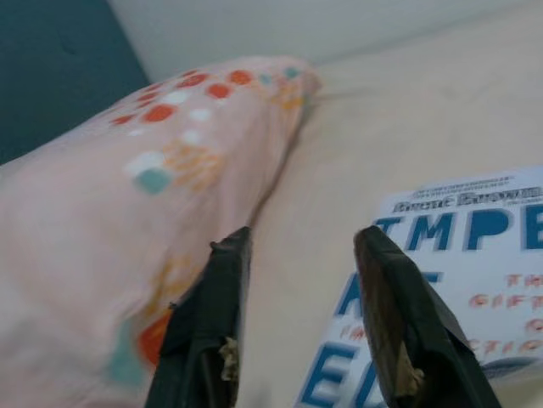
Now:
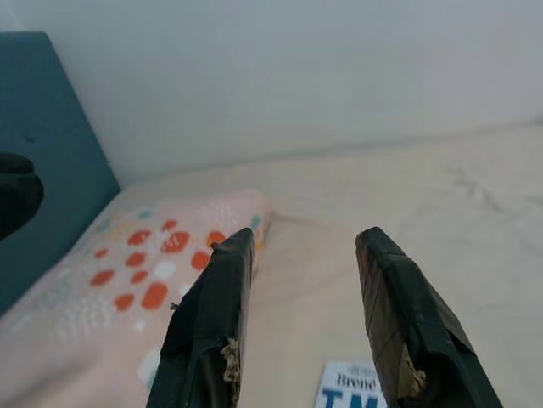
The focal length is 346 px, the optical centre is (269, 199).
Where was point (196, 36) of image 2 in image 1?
out of view
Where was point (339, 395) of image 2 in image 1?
[401, 220]
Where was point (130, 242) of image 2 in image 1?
[144, 91]
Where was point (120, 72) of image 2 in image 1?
out of view
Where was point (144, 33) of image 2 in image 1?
out of view
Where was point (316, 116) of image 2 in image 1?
out of view
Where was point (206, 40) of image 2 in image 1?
out of view
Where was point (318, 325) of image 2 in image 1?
[373, 170]
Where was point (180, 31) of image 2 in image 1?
out of view
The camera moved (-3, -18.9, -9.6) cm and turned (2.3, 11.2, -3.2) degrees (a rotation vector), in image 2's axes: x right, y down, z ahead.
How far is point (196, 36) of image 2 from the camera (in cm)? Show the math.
Match in image 1: out of view, so can't triangulate
Depth by eye ~ 85.5 cm
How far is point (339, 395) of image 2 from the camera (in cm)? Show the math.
Match in image 1: (401, 220)
Lens distortion: small
With the camera's turn undone = (401, 220) rotated by (-2.3, -11.2, 3.2) degrees = (327, 238)
Shift in y = 238 - 395 = -157 px
Pixels from centre = 238 - 199 = 39 px
Depth = (focal length * move down - pixels from centre * move ahead) / shift = (346 * (-18.9) - 39 * (-9.6)) / (-157) = (-6539.4 - (-374.4)) / (-157) = -6165 / (-157) = 39.3 cm
